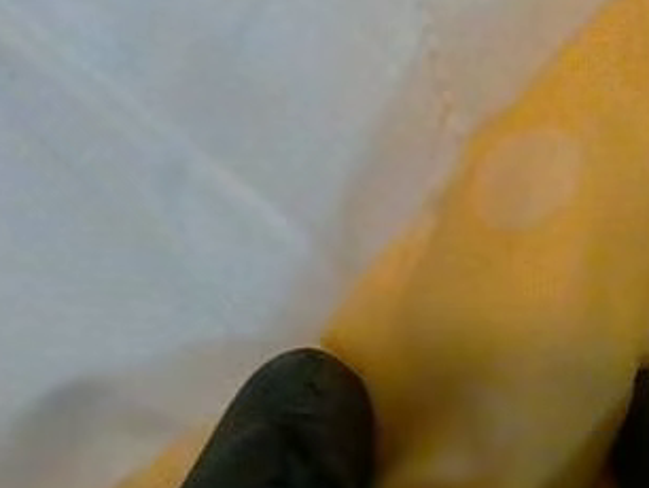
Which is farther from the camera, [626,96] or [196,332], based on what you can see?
[196,332]

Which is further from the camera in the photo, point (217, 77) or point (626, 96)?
point (217, 77)

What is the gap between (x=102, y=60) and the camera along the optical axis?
4.25 inches

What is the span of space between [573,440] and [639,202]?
0.078 ft

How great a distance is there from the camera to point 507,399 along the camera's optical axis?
77mm

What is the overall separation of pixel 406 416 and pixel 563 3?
0.153 ft

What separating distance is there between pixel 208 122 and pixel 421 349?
0.041 metres

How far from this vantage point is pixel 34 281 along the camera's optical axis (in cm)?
10.7

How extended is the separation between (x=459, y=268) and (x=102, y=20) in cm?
5.3

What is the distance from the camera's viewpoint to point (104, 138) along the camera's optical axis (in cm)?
11.0

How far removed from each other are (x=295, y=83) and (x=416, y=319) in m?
0.035

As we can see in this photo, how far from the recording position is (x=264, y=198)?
10.4 cm

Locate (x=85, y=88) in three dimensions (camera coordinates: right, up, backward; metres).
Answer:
(-0.028, 0.018, -0.109)

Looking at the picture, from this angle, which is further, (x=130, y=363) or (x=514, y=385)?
(x=130, y=363)

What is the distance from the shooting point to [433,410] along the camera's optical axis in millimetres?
83

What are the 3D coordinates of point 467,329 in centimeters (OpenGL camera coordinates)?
(1.4, -0.8, -8.1)

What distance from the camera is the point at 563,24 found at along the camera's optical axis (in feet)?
0.300

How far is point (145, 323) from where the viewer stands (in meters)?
0.104

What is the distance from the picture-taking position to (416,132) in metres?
0.096

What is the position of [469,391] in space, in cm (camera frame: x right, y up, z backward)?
(1.4, -1.4, -8.0)
